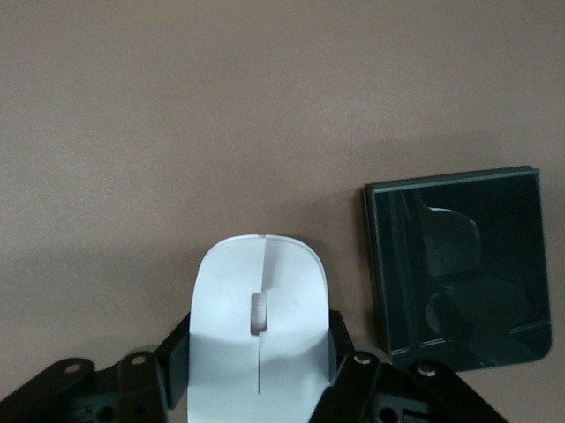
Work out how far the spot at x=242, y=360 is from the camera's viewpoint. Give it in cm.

13.2 centimeters.

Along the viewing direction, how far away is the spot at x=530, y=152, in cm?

15.3 centimeters.

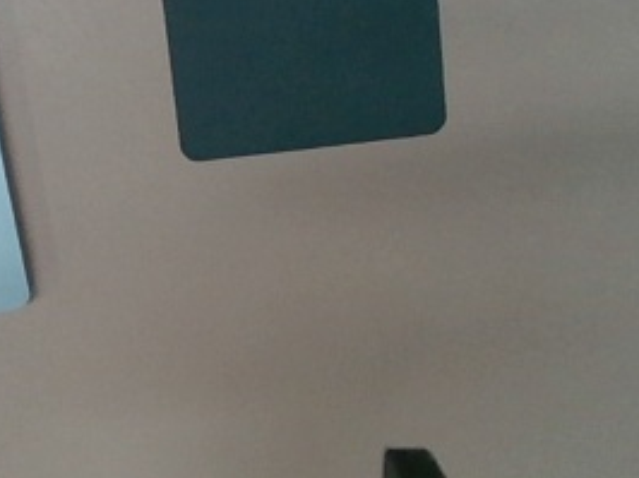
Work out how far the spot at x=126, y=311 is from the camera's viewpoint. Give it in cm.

60.3 centimeters.

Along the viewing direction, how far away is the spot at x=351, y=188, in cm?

59.8 centimeters.

